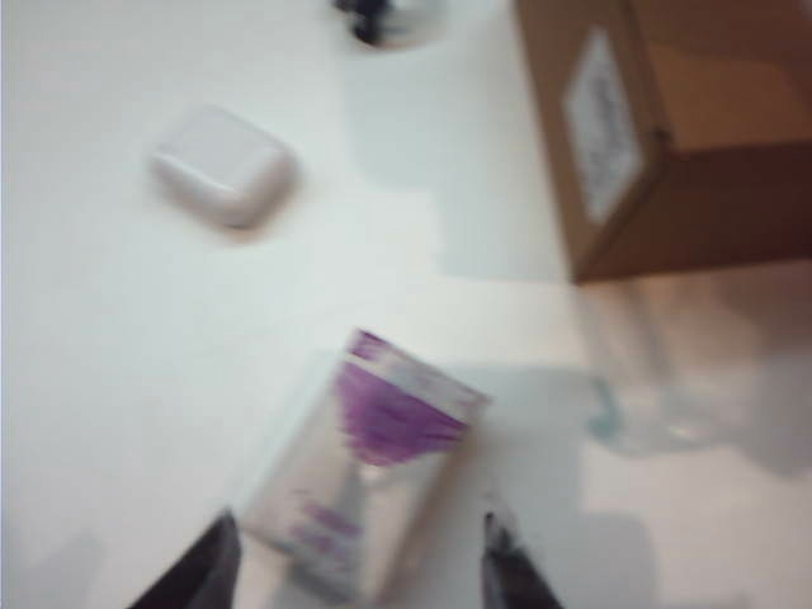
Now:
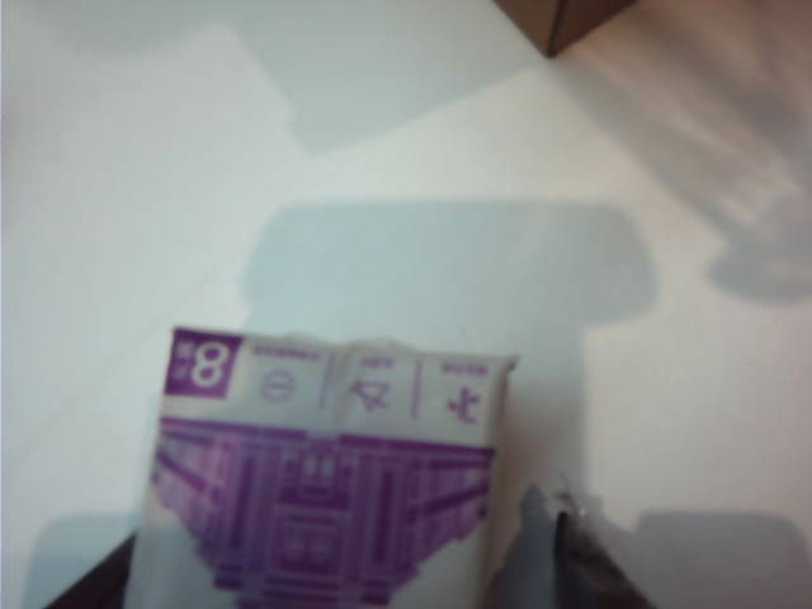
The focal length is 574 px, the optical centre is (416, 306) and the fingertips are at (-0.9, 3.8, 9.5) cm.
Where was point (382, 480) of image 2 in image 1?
[412, 416]
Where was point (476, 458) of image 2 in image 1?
[453, 424]
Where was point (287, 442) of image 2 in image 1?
[391, 389]
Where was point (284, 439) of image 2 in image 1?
[390, 388]
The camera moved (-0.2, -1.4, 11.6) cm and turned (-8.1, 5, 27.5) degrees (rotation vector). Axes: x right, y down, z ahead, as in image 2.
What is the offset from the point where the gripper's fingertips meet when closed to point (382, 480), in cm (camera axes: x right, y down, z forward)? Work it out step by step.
Match in image 1: (412, 416)
Lens distortion: small
Corrected for the turn = (412, 416) rotated by (8.1, -5, -27.5) degrees = (396, 338)
Parallax in y = 338 - 480 = -142 px
Pixels from centre = 338 - 306 = 32 px
Depth = (focal length × move down - pixels from centre × move ahead) / parallax = (574 × (-1.4) - 32 × 11.6) / (-142) = (-803.6 - 371.2) / (-142) = -1174.8 / (-142) = 8.3 cm
Right of the camera = (x - centre x) × depth / focal length = (382 - 416) × 8.3 / 574 = -0.5 cm
Down from the camera = (y - centre y) × depth / focal length = (480 - 306) × 8.3 / 574 = 2.5 cm
Offset = (right, down, depth) - fingertips = (-0.5, 2.5, 8.3) - (-0.9, 3.8, 9.5) = (0.4, -1.3, -1.2) cm
Would the fingertips close on that exact spot? maybe
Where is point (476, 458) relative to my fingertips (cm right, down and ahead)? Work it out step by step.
Match in image 1: (453, 424)
Lens distortion: small
Corrected for the turn = (453, 424) rotated by (8.1, -5, -27.5) degrees = (435, 326)
Parallax in y = 326 - 458 = -132 px
Pixels from centre = 326 - 306 = 20 px
Depth = (focal length × move down - pixels from centre × move ahead) / parallax = (574 × (-1.4) - 20 × 11.6) / (-132) = (-803.6 - 232) / (-132) = -1035.6 / (-132) = 7.8 cm
Right of the camera = (x - centre x) × depth / focal length = (476 - 416) × 7.8 / 574 = 0.8 cm
Down from the camera = (y - centre y) × depth / focal length = (458 - 306) × 7.8 / 574 = 2.1 cm
Offset = (right, down, depth) - fingertips = (0.8, 2.1, 7.8) - (-0.9, 3.8, 9.5) = (1.7, -1.7, -1.7) cm
Would the fingertips close on that exact spot? no
